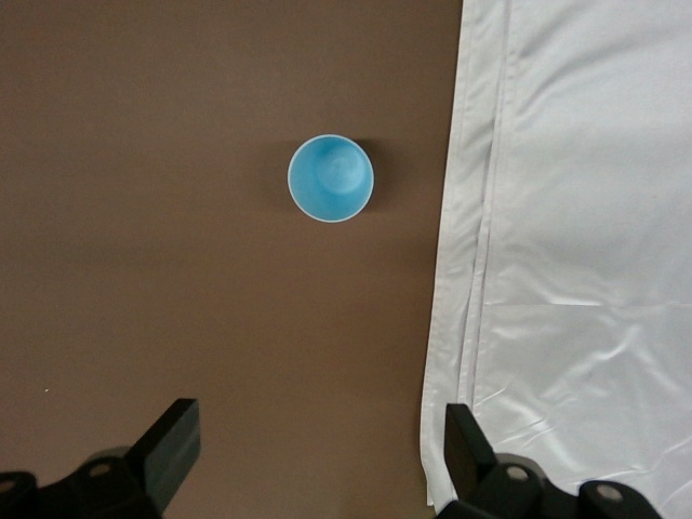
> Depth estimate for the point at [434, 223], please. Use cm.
45.5 cm.
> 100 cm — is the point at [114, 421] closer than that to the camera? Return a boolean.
True
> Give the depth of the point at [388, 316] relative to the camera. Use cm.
49.5 cm.
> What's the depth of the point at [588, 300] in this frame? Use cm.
46.4 cm.
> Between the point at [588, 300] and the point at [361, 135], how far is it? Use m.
0.309 m.
